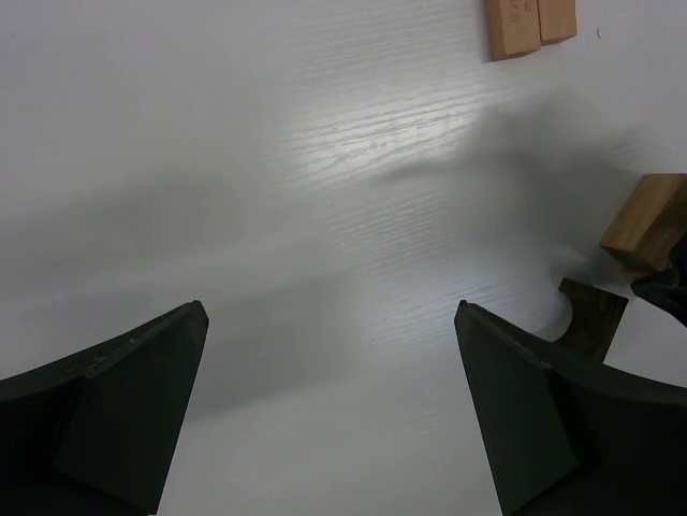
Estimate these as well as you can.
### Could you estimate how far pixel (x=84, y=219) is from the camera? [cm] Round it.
~22cm

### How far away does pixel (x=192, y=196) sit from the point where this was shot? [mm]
~234mm

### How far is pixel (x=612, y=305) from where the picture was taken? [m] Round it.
~0.27m

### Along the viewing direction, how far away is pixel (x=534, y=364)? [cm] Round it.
~9cm

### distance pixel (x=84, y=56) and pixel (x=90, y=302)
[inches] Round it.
~5in

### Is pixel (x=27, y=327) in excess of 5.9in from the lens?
yes

